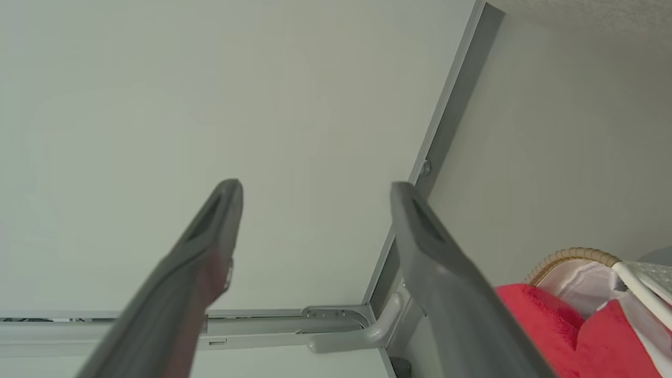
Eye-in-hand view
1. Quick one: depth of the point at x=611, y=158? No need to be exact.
Looks like 19 in.
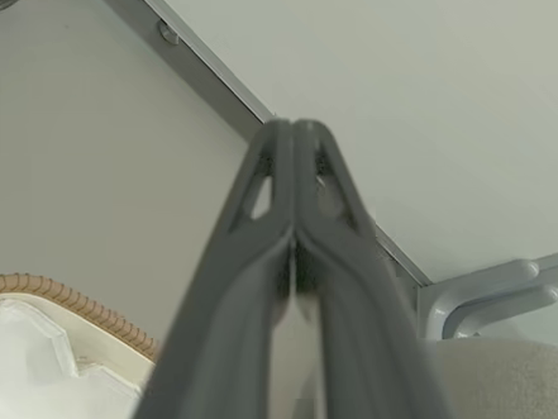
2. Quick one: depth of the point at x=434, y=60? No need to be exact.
Looks like 26 in.
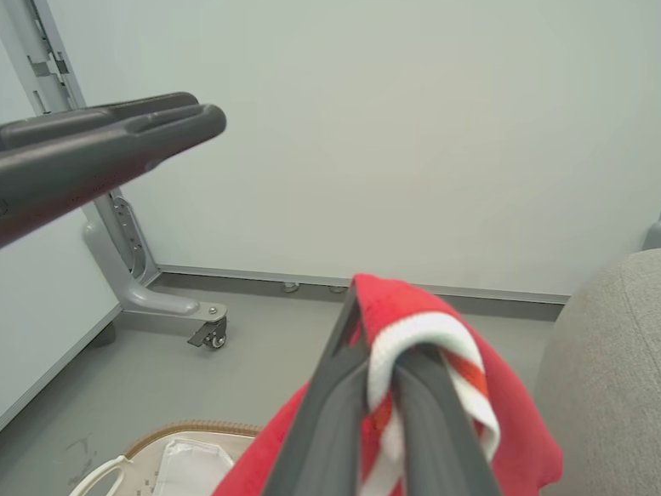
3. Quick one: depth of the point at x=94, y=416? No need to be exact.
Looks like 28 in.
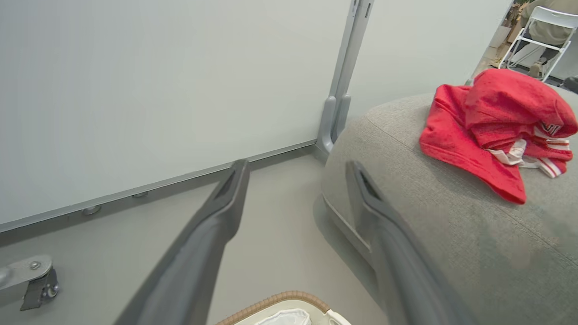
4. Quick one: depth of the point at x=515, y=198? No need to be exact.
Looks like 12 in.
